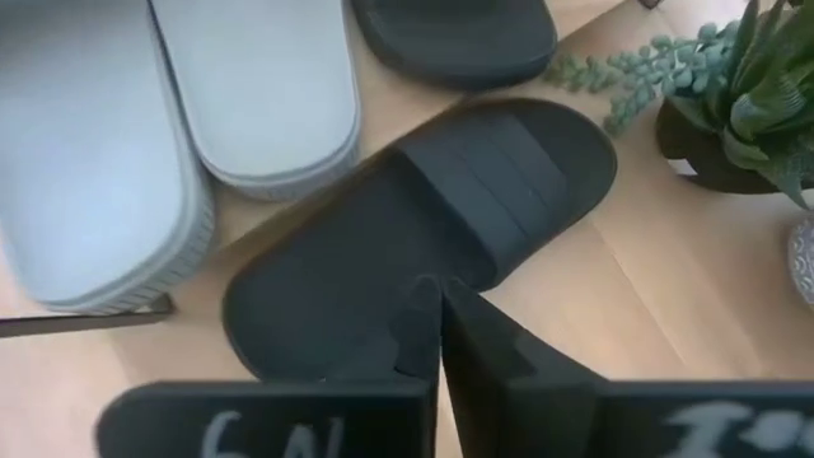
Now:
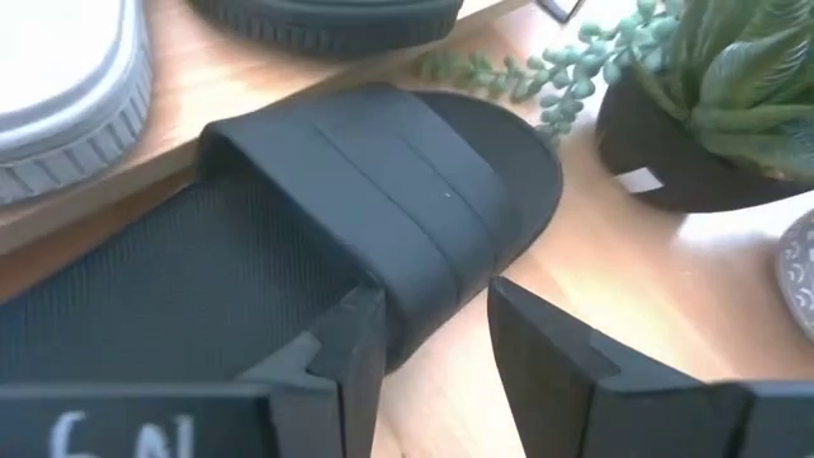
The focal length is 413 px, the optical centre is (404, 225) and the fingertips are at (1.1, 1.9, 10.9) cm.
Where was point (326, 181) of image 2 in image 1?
[463, 181]
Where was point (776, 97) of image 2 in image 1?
[783, 126]
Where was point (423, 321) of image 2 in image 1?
[506, 265]
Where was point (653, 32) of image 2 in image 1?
[705, 59]
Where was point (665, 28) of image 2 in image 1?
[714, 60]
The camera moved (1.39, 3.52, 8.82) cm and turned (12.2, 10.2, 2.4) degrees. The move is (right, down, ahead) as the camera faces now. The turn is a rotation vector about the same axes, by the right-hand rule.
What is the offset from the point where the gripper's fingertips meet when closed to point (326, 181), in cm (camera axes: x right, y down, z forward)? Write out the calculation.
Same point in image 1: (463, 181)
Lens distortion: small
With the camera's turn undone = (463, 181) rotated by (-12.2, -10.2, -2.4) degrees = (389, 269)
Shift in y = 269 - 181 = 88 px
Pixels from centre = 269 - 225 = 44 px
Depth = (focal length * move down - pixels from centre * move ahead) / shift = (413 * 3.52 - 44 * 8.82) / 88 = (1453.76 - 388.08) / 88 = 1065.68 / 88 = 12.1 cm
Right of the camera = (x - centre x) * depth / focal length = (326 - 404) * 12.1 / 413 = -2.3 cm
Down from the camera = (y - centre y) * depth / focal length = (181 - 225) * 12.1 / 413 = -1.3 cm
From the fingertips = (right, down, depth) - fingertips = (-2.3, -1.3, 12.1) - (1.1, 1.9, 10.9) = (-3.4, -3.2, 1.2) cm
Is that point where the fingertips would close? no
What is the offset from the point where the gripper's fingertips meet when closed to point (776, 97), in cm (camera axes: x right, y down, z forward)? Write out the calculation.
Same point in image 1: (783, 126)
Lens distortion: small
With the camera's turn undone = (783, 126) rotated by (-12.2, -10.2, -2.4) degrees = (656, 211)
Shift in x = 656 - 776 = -120 px
Pixels from centre = 656 - 404 = 252 px
Depth = (focal length * move right - pixels from centre * move ahead) / shift = (413 * 1.39 - 252 * 8.82) / (-120) = (574.07 - 2222.64) / (-120) = -1648.57 / (-120) = 13.7 cm
Right of the camera ≈ 12.5 cm
Down from the camera ≈ -4.3 cm
From the fingertips = (right, down, depth) - fingertips = (12.5, -4.3, 13.7) - (1.1, 1.9, 10.9) = (11.4, -6.2, 2.8) cm
Is that point where the fingertips would close? no
